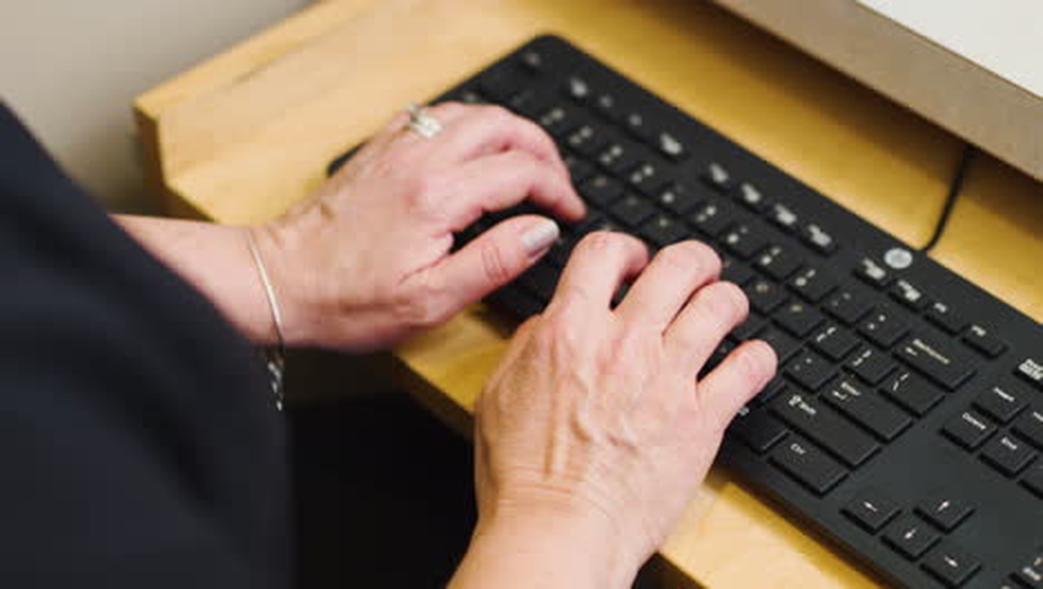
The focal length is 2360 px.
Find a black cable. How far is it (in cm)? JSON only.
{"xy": [950, 197], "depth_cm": 99.5}
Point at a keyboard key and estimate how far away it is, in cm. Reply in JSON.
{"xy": [825, 427], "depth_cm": 88.7}
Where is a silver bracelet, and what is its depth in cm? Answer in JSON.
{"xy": [277, 320], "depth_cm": 95.2}
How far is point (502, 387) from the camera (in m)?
0.901
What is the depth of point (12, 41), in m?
1.046
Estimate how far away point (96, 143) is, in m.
1.113
